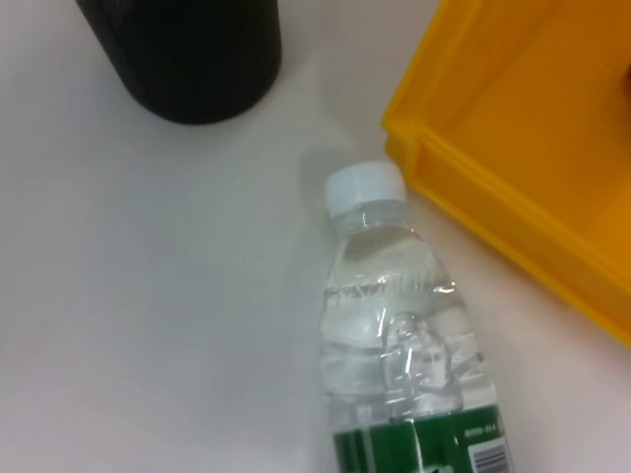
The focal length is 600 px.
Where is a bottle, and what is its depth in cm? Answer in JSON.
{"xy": [198, 61], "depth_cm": 23.6}
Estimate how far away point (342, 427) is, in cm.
20.0
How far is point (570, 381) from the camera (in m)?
0.25
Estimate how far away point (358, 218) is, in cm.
22.4
